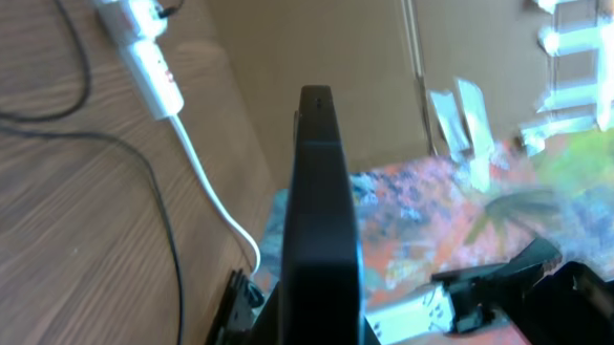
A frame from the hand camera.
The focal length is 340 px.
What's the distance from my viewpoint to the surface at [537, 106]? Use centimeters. Approx. 84.7 cm
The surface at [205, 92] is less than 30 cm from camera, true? Nope
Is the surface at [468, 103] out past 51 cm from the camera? Yep
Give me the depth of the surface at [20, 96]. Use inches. Approx. 11.9 in
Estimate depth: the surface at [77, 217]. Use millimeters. Approx. 329 mm
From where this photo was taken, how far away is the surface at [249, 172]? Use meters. Approx. 0.793 m
